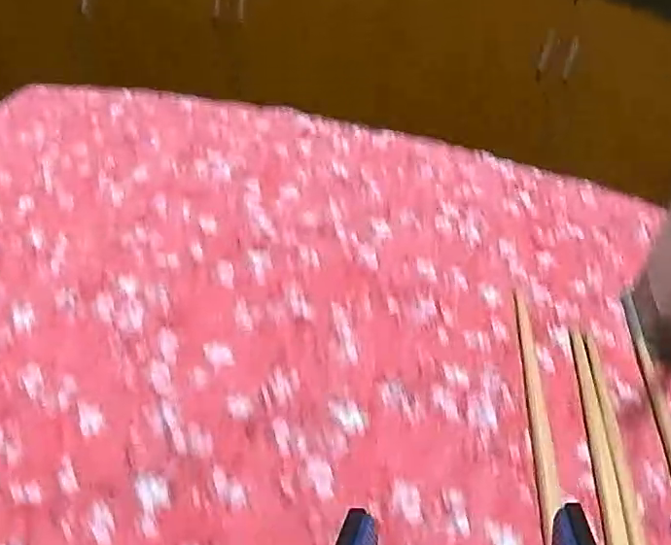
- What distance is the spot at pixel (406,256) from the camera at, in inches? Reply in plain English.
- The camera is separated from the spot at pixel (406,256) by 11.6 inches.
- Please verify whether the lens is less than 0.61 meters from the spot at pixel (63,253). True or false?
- true
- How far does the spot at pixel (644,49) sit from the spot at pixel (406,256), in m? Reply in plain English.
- distance from the spot at pixel (406,256) to the spot at pixel (644,49) is roughly 1.226 meters
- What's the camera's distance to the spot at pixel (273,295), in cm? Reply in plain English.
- The spot at pixel (273,295) lies at roughly 26.0 centimeters from the camera.
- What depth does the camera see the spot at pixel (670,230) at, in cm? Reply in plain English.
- The depth of the spot at pixel (670,230) is 25.6 centimeters.
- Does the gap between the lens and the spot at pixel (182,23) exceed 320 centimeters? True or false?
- false
